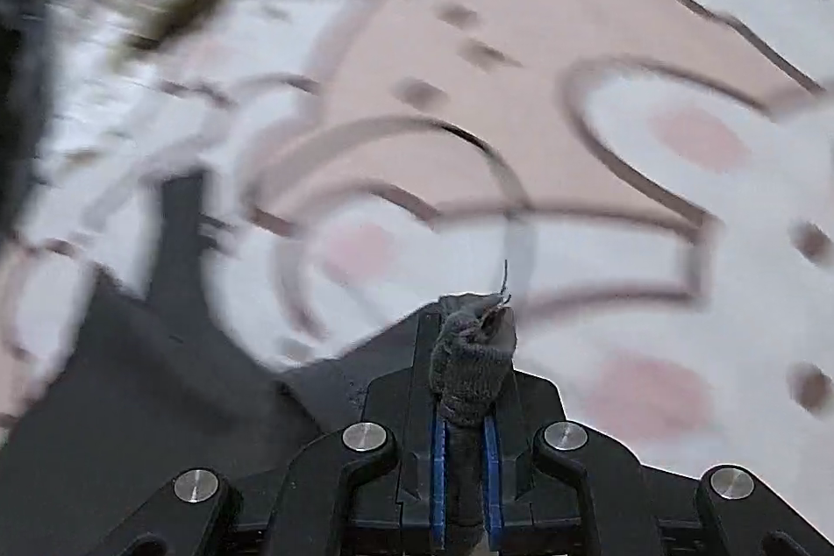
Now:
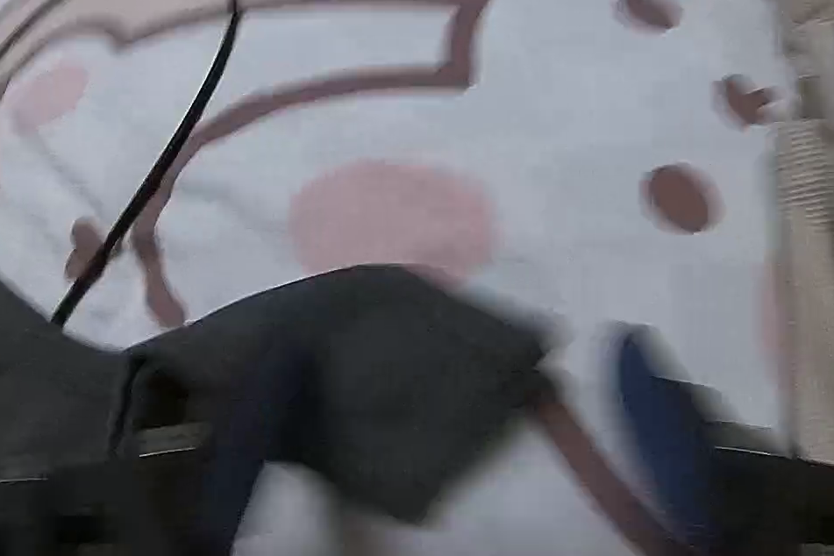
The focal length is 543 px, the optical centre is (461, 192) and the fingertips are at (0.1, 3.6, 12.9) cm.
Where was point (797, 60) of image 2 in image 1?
out of view
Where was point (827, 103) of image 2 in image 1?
out of view
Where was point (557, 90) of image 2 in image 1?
[754, 312]
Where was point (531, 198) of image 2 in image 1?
[732, 388]
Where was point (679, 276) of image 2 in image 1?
[807, 440]
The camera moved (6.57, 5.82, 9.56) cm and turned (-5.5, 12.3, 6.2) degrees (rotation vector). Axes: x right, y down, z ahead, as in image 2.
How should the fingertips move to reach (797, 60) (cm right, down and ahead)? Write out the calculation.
Same point in image 1: out of view, so can't triangulate
Estimated depth ≈ 17.8 cm
Right of the camera ≈ 13.2 cm
Down from the camera ≈ -5.1 cm
From the fingertips = (right, down, depth) − fingertips = (13.2, -5.1, 17.8) − (0.1, 3.6, 12.9) = (13.1, -8.7, 4.9) cm
Is that point where the fingertips would close? no
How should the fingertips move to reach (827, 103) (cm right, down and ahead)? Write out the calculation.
Same point in image 1: out of view, so can't triangulate
Estimated depth ≈ 13.4 cm
Right of the camera ≈ 11.0 cm
Down from the camera ≈ -2.6 cm
From the fingertips = (right, down, depth) − fingertips = (11.0, -2.6, 13.4) − (0.1, 3.6, 12.9) = (10.9, -6.2, 0.5) cm
Is that point where the fingertips would close? no
